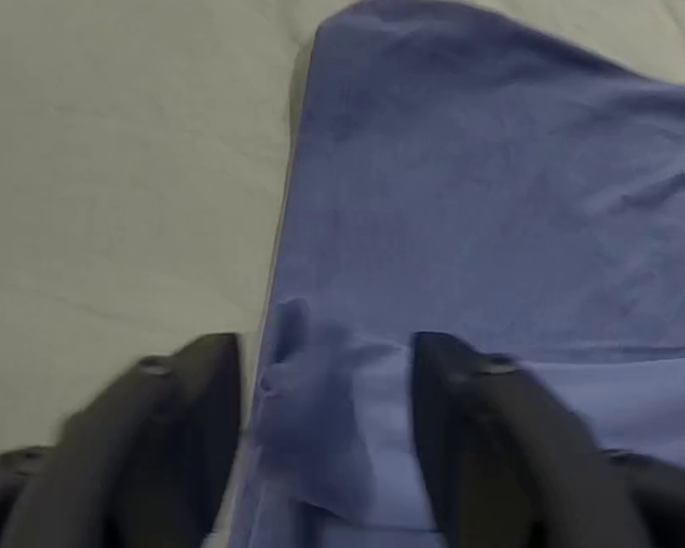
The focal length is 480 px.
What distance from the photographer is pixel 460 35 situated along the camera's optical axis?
224 millimetres

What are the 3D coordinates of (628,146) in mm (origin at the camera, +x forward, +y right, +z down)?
(228, 158, -60)

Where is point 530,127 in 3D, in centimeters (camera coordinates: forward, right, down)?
(22.3, 9.6, -7.0)

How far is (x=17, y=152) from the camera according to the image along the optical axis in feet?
0.631

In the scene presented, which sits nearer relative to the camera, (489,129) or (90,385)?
(90,385)

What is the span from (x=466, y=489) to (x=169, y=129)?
19.0 centimetres

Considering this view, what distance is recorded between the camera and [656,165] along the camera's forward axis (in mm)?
226

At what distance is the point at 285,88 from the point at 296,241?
0.081 m

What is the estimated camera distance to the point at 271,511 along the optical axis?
0.161 metres

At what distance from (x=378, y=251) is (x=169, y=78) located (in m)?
0.134

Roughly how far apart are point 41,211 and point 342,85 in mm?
153

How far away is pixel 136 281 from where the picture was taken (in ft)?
0.602

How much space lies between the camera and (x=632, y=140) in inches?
9.01

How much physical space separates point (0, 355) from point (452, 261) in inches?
7.52

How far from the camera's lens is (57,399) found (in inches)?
6.51

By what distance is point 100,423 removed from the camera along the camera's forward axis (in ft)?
0.236

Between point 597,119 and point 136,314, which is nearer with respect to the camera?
point 136,314

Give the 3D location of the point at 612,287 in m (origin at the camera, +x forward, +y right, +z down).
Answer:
(0.204, 0.124, 0.013)

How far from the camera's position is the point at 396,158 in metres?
0.211

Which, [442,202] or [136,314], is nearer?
[136,314]

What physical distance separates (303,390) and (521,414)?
0.107m
